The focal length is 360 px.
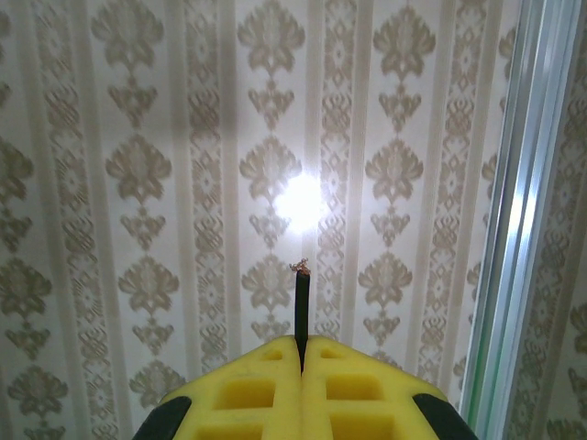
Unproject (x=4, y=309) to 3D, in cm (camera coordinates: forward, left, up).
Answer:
(40.1, 33.1, -10.2)

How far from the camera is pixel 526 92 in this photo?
375mm

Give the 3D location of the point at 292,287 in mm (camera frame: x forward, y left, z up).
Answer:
(432, 5, -81)

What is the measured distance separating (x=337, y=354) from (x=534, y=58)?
0.422 metres

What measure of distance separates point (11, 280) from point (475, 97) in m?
0.558

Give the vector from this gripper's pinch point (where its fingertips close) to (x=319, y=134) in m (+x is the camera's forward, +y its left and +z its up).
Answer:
(0.298, -0.024, 0.129)

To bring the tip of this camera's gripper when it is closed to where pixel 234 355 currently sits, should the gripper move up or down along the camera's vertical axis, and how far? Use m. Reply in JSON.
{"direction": "down", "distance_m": 0.134}

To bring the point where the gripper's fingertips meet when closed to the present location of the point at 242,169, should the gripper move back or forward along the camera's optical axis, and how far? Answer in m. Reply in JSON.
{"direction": "forward", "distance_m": 0.299}

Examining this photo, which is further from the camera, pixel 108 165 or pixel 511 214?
pixel 511 214

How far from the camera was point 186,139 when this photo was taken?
0.379m

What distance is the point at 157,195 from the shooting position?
389 mm

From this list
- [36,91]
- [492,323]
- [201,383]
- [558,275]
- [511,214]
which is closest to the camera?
[201,383]

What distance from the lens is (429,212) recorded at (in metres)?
0.426

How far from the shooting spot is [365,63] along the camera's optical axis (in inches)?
14.90

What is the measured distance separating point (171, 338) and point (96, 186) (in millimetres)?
197

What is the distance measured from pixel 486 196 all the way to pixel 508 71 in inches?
5.57

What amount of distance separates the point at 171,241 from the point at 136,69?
0.601ft

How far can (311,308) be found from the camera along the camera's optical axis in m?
0.440

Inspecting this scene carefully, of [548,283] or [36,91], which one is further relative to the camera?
[548,283]

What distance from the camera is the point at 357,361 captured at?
75 mm

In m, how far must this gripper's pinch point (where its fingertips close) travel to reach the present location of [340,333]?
0.380

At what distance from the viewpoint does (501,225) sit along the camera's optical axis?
1.370 ft

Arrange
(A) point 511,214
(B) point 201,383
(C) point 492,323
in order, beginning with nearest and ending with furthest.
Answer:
(B) point 201,383
(A) point 511,214
(C) point 492,323

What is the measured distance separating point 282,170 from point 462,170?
0.212m

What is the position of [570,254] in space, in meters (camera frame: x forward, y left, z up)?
(0.361, -0.280, -0.035)

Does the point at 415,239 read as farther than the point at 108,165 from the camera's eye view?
Yes

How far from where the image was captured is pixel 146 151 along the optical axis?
37.7 cm
